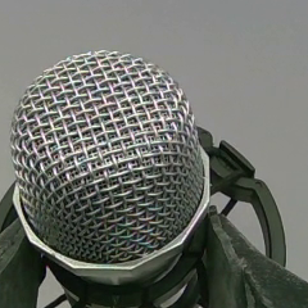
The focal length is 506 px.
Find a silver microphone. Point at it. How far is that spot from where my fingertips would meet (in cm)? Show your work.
Where the fingertips would meet: at (125, 227), depth ≈ 14.9 cm
Silver microphone: at (107, 152), depth ≈ 10.4 cm
Forward = object depth - fingertip depth = 10.4 - 14.9 = -4.5 cm
Right of the fingertips ≈ -0.2 cm
Down from the fingertips ≈ -2.1 cm
Total distance = √(forward² + right² + down²) = √((-4.5)² + (-0.2)² + (-2.1)²) = 5.0 cm
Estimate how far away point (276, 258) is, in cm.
15.9
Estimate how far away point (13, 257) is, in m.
0.11
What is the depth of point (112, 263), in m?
0.12
